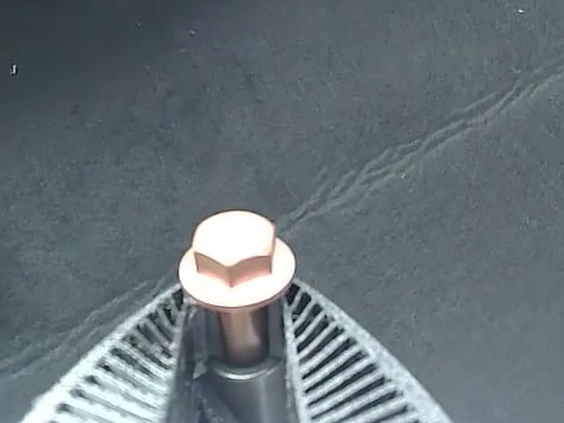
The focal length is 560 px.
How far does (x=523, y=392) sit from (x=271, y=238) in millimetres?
260

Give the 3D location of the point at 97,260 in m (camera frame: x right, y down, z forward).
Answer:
(-0.089, 0.023, 0.275)

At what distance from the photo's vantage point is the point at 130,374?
0.301 ft

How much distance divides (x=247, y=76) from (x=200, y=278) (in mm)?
209

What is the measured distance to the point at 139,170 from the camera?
0.930ft

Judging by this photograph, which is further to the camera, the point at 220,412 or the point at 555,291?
the point at 555,291

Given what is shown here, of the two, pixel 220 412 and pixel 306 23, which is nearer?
pixel 220 412

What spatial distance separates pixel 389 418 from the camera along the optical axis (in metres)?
0.086

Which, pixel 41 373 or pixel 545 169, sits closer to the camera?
pixel 41 373

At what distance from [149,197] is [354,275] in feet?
0.372

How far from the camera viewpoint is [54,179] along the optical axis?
0.276 m

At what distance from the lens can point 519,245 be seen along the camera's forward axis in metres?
0.318

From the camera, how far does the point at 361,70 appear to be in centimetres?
31.3

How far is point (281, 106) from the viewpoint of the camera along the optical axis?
302mm

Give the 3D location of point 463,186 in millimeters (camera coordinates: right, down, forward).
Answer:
(103, -14, 316)

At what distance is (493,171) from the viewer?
32.1cm

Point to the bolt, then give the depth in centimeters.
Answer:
(238, 261), 10.4 centimeters

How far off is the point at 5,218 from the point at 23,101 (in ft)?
0.188
